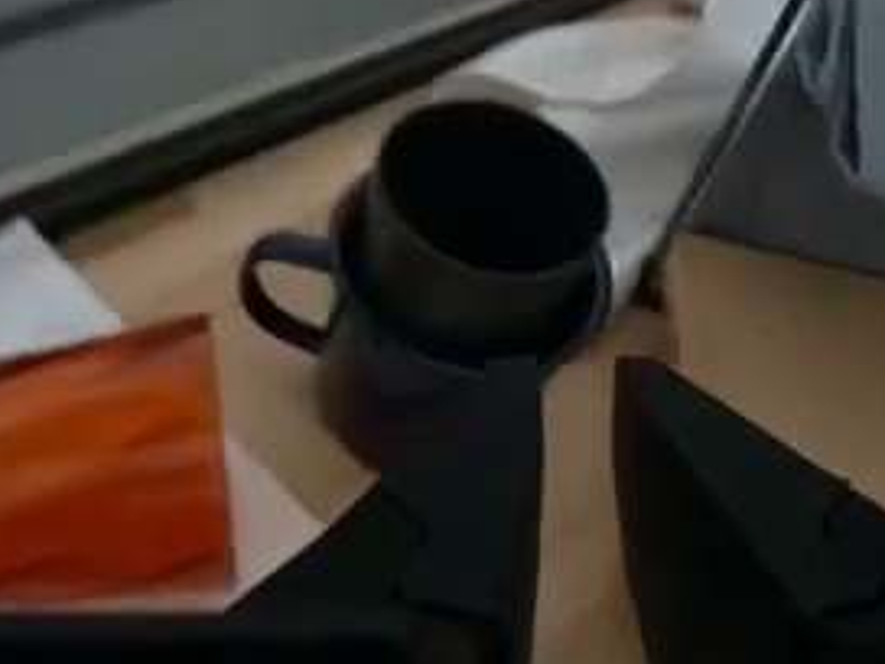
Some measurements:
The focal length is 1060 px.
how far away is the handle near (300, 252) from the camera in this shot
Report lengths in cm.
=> 38
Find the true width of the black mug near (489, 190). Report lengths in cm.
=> 8
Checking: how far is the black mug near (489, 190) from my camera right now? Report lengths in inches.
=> 15
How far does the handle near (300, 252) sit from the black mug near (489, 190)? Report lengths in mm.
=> 71
